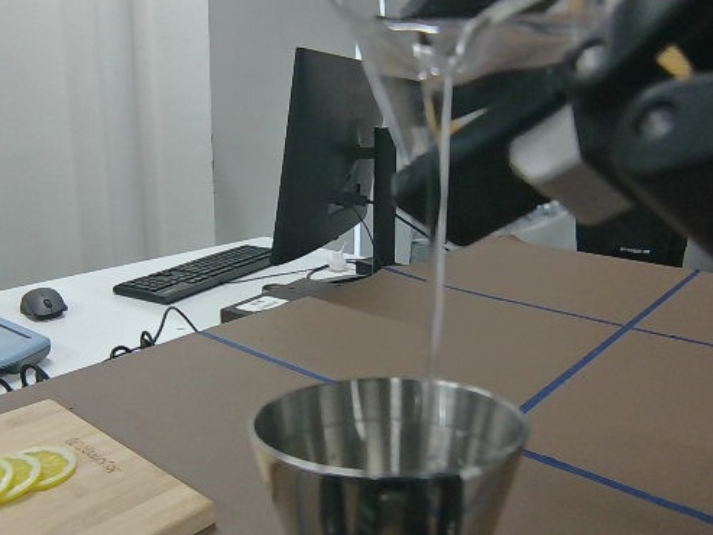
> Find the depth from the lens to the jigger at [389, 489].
It's 7in away.
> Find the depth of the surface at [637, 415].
It's 26in away.
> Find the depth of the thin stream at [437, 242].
It's 7in away.
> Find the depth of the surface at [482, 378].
It's 29in away.
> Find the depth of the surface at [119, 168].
It's 107in away.
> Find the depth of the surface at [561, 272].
It's 47in away.
